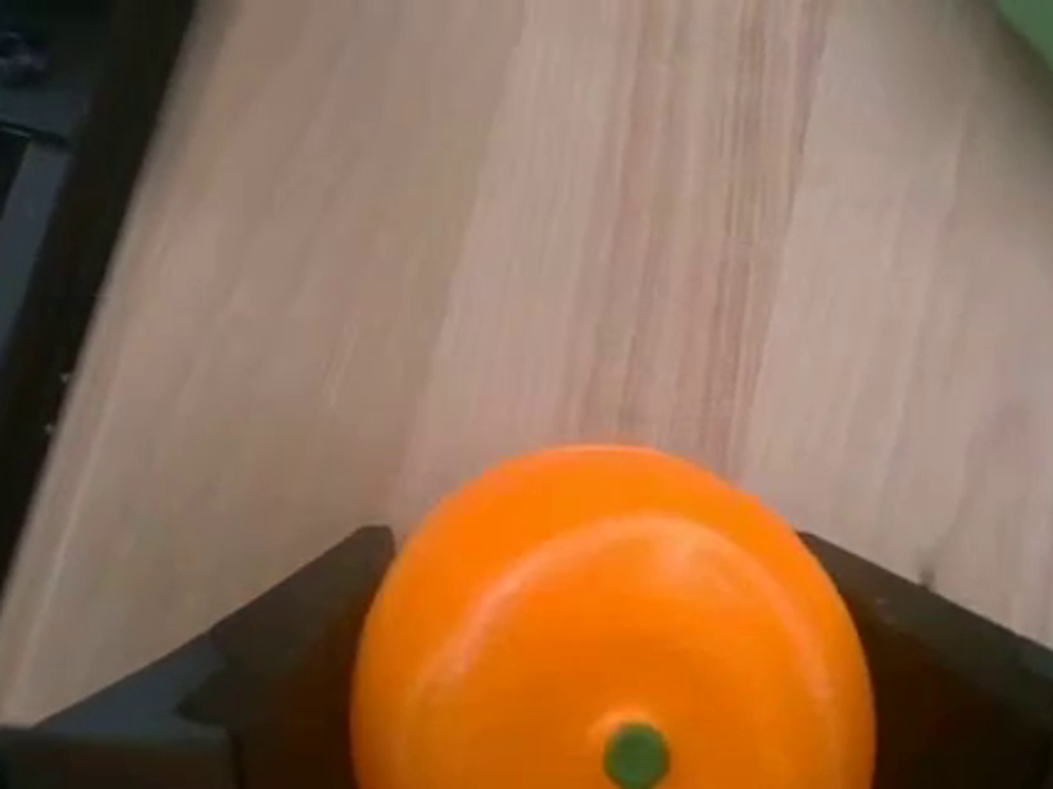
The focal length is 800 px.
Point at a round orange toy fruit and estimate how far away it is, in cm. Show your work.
Position in the image: (611, 696)
Opposite edges: (357, 669), (863, 669)
Apparent span = 863 - 357 = 506 px
Physical span ≈ 4.7 cm
Depth = focal length × physical span / apparent span = 800 × 4.7 / 506 = 7.4 cm
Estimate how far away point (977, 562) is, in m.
0.116
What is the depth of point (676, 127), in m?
0.124
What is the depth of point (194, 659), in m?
0.069
